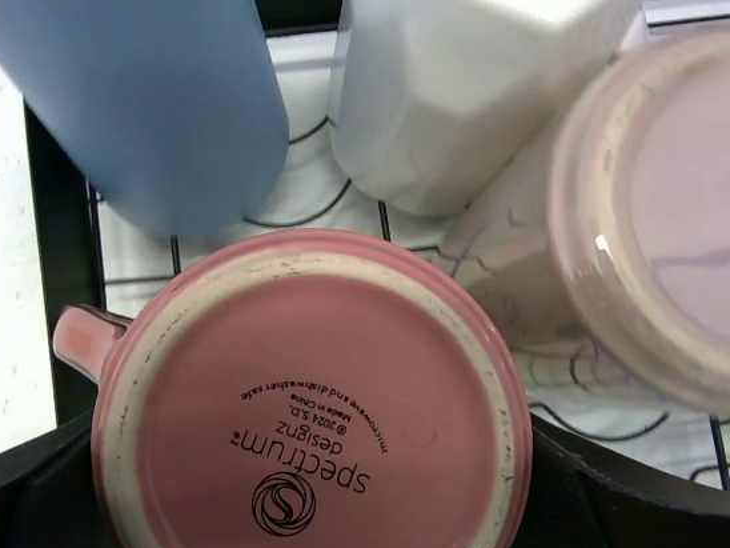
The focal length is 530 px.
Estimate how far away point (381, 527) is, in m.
0.093
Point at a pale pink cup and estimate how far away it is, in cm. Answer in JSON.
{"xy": [650, 214], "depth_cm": 10.0}
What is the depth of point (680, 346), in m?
0.099
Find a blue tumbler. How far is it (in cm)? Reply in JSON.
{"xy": [144, 107], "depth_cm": 12.8}
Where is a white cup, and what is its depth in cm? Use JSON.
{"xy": [464, 94], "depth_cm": 13.5}
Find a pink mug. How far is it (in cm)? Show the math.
Position in the image: (311, 440)
Endpoints: (104, 507), (522, 383)
Apparent size = √((522 - 104)² + (507 - 383)²) = 436 px
Real size ≈ 7.8 cm
Distance from the camera = focal length × real size / apparent size = 530 × 7.8 / 436 = 9.5 cm
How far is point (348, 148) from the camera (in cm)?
20.5
